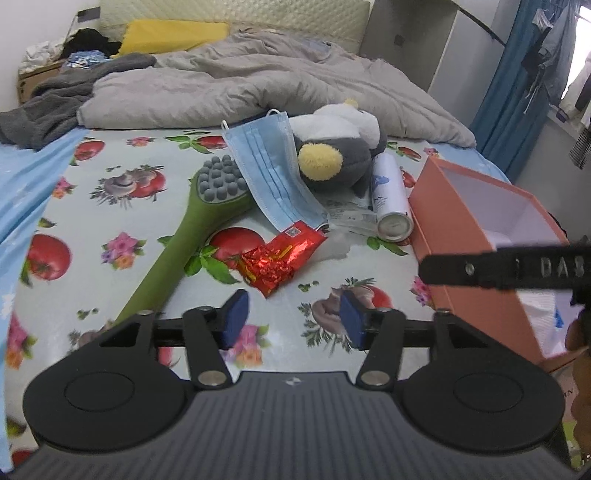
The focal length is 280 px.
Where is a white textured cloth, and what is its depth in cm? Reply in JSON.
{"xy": [239, 77], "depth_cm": 59.8}
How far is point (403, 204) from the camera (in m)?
0.384
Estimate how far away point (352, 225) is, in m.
0.377
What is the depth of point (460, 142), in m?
0.840
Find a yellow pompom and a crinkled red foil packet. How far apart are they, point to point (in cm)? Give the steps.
Yellow pompom: pixel (321, 160), depth ≈ 34.0 cm
Crinkled red foil packet: pixel (267, 265), depth ≈ 30.2 cm
Offset across the image ≈ 14.1 cm
Depth offset = 34.0 - 30.2 = 3.8 cm
Total distance = √(offset across the image² + depth offset²) = √(14.1² + 3.8²) = 14.6 cm
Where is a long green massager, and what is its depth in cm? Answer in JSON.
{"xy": [220, 195], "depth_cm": 33.4}
